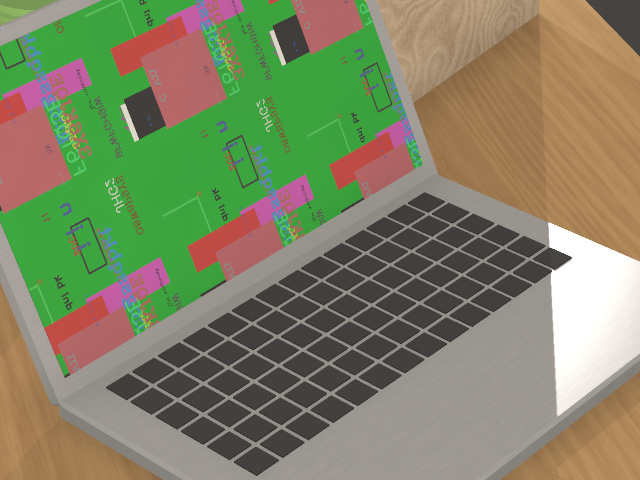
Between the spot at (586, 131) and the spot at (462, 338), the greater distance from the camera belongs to the spot at (586, 131).
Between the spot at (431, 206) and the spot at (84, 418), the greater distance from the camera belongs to the spot at (431, 206).
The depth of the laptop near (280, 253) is 1.152m.
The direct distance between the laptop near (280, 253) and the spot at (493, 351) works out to 0.148m.
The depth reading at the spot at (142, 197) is 1.089m.
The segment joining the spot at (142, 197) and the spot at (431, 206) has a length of 0.200m.
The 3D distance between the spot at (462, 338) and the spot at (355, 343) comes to 0.059m.
